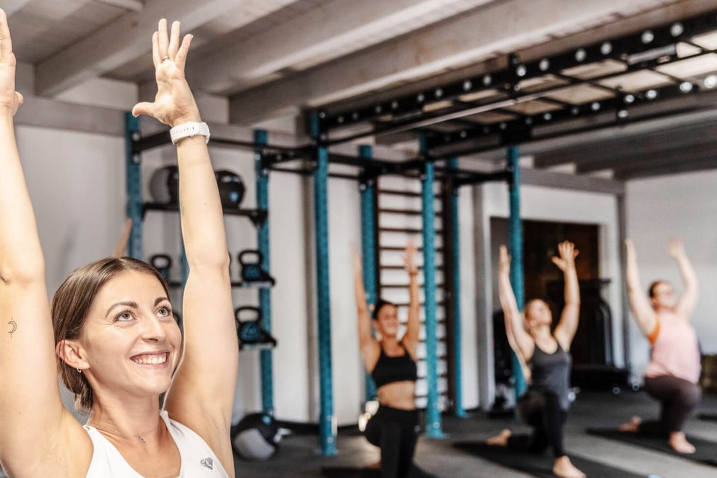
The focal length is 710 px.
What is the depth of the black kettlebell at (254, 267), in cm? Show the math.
Endpoints: (241, 279), (274, 279)
True span: about 26.2 cm
Span in pixels = 274 - 241 = 33 px
Depth = focal length * true span / span in pixels = 710 * 26.2 / 33 = 563.7 cm
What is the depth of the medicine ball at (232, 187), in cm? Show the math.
Endpoints: (227, 169), (236, 209)
True span: about 30.3 cm
Span in pixels = sqrt((236 - 227)^2 + (209 - 169)^2) = 41 px
Depth = focal length * true span / span in pixels = 710 * 30.3 / 41 = 524.7 cm
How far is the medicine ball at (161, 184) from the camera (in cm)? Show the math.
Endpoints: (165, 165), (165, 203)
True span: about 28.6 cm
Span in pixels = 203 - 165 = 38 px
Depth = focal length * true span / span in pixels = 710 * 28.6 / 38 = 534.4 cm
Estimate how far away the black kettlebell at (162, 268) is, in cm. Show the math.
Endpoints: (149, 257), (169, 279)
True span: about 23.7 cm
Span in pixels = sqrt((169 - 149)^2 + (279 - 257)^2) = 30 px
Depth = focal length * true span / span in pixels = 710 * 23.7 / 30 = 560.9 cm
